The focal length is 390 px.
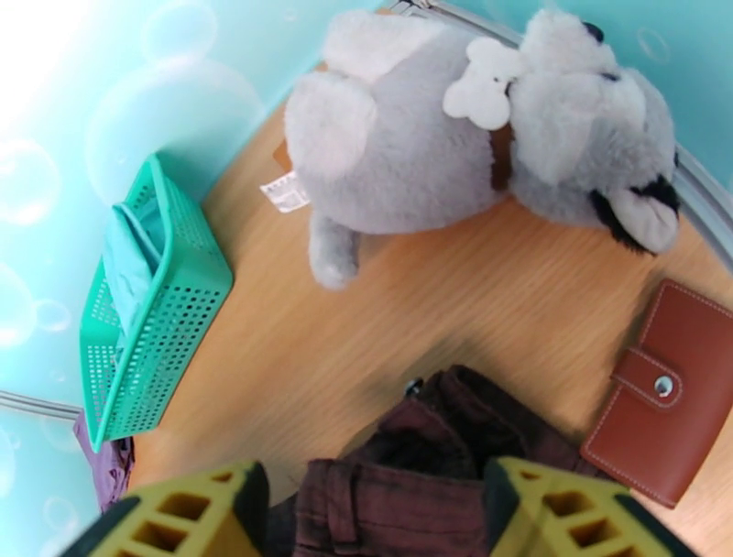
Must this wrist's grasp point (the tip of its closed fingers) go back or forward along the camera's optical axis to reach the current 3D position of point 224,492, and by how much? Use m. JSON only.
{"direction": "back", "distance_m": 0.021}

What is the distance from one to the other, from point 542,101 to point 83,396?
0.620 meters

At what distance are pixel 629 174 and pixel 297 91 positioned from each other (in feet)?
0.602

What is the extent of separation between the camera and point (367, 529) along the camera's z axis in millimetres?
165

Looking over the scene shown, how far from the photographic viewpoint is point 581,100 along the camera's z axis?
13.3cm

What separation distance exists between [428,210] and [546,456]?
0.150m

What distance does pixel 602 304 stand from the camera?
0.633 ft

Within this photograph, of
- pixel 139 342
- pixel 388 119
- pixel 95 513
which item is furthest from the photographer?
pixel 95 513

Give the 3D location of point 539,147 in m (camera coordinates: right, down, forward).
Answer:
(0.073, -0.063, 0.152)

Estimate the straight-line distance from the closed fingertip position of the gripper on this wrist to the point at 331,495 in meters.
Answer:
0.100

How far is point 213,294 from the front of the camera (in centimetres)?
37.9

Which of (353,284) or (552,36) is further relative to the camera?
(353,284)

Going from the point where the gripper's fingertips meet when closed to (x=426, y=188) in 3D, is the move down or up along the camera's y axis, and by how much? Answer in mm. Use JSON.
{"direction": "up", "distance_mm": 101}

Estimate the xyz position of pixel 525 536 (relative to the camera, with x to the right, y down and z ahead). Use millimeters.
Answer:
(31, 51, 62)

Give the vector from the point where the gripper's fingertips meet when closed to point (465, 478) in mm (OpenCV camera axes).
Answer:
(42, 45, 79)

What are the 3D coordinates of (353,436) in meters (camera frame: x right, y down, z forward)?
(-0.017, 0.109, 0.268)

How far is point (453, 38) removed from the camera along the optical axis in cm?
16.6

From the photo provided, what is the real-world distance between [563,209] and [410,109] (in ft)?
0.294

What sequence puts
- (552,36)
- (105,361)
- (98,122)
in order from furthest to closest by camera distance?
(105,361) → (98,122) → (552,36)

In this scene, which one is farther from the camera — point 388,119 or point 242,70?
point 242,70

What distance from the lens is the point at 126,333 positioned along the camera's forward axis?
1.240ft

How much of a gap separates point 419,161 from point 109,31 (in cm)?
43.1

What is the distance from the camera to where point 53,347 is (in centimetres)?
59.1

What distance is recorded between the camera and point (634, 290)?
0.183m

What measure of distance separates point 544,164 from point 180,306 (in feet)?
1.133

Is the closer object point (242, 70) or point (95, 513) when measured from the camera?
point (242, 70)

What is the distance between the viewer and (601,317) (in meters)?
0.192
